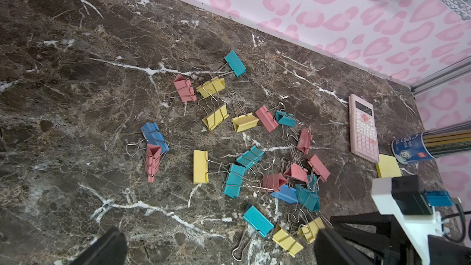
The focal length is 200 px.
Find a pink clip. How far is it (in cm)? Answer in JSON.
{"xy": [264, 115], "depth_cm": 42.5}
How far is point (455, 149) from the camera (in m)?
0.454
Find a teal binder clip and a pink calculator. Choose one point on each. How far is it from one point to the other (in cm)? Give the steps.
Teal binder clip: pixel (284, 118), depth ≈ 43.1 cm
Pink calculator: pixel (362, 123), depth ≈ 52.8 cm
Difference in the image plane ≈ 23.6 cm
Depth difference = 52.8 - 43.1 = 9.7 cm
Distance = sqrt(difference in the image plane^2 + depth difference^2) = sqrt(23.6^2 + 9.7^2) = 25.5 cm
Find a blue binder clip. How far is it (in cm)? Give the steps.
Location: (254, 216)
Opposite edges: (246, 210), (269, 232)
Span in the image = sqrt((269 - 246)^2 + (232 - 210)^2) = 32 px
Physical span ≈ 5.2 cm
Distance = focal length * physical span / span in the image = 200 * 5.2 / 32 = 32.5 cm
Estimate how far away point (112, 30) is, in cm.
38.4
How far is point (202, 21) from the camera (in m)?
0.474
